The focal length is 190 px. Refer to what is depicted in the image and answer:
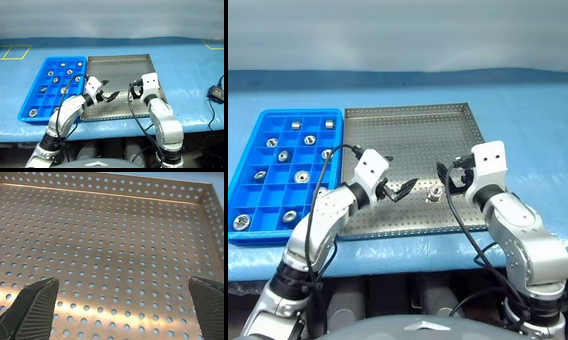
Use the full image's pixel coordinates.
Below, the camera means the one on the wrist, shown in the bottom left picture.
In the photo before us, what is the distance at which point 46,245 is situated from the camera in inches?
11.58

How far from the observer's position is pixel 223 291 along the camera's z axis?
7.9 cm

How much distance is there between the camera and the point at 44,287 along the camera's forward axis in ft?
0.269

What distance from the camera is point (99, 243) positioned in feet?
1.001

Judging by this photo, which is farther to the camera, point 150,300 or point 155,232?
point 155,232

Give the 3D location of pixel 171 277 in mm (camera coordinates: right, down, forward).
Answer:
(83, 30, 272)

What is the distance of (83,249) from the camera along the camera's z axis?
0.294 meters

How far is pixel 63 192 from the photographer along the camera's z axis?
1.282 feet

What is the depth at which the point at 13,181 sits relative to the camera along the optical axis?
15.34 inches

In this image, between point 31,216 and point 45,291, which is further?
point 31,216

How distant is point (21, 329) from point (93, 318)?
0.554ft

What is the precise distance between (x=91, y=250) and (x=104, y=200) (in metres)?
0.135

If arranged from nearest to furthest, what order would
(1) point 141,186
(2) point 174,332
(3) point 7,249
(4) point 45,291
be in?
1. (4) point 45,291
2. (2) point 174,332
3. (3) point 7,249
4. (1) point 141,186

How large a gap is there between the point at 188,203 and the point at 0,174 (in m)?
0.384

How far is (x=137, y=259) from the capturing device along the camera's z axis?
0.290 meters

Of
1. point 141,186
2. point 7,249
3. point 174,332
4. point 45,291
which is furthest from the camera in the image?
point 141,186

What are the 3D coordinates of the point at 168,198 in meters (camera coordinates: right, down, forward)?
(0.112, -0.114, 0.387)

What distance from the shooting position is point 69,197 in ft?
1.249

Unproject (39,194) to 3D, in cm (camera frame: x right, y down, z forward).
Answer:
(-14.5, -12.3, 37.9)

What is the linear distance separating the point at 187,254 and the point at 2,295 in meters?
0.269

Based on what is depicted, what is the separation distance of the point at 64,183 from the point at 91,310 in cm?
27.4

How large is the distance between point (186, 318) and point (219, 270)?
100 mm
